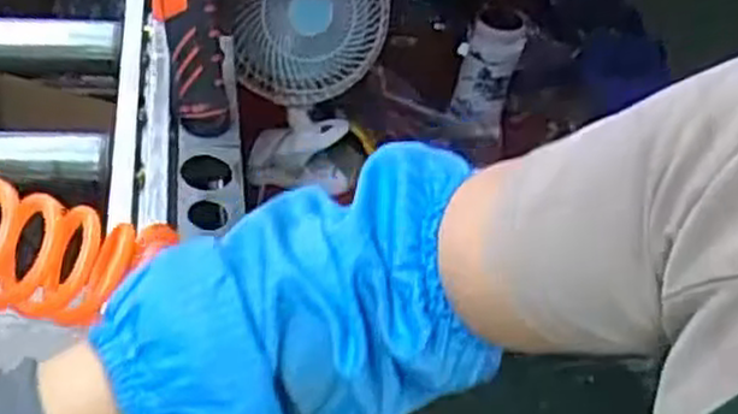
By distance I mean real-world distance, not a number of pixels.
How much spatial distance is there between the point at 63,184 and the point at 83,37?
0.514 ft

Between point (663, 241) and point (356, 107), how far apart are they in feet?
2.937

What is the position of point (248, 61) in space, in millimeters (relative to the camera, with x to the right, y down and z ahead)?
(-140, -169, 1033)

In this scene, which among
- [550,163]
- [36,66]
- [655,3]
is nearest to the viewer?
[550,163]

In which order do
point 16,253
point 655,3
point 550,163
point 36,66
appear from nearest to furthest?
point 550,163, point 16,253, point 36,66, point 655,3

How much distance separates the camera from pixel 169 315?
0.369 metres

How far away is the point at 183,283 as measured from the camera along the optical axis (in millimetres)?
381

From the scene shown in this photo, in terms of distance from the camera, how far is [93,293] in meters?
0.433

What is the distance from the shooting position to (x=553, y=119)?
1.341 meters

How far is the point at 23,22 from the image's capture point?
730mm

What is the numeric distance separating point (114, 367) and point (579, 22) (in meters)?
1.165

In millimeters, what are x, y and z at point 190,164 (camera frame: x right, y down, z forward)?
(-137, -33, 683)

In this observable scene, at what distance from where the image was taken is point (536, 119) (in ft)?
4.376

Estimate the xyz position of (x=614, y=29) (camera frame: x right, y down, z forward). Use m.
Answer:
(0.375, -0.277, 1.436)

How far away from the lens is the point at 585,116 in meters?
1.346

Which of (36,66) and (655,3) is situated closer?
(36,66)

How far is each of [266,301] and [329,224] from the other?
0.139ft

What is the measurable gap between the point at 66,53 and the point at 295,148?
0.432 metres

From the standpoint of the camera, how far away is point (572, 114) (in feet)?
4.421

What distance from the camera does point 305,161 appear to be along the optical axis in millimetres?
1150

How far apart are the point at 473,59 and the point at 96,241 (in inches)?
32.90
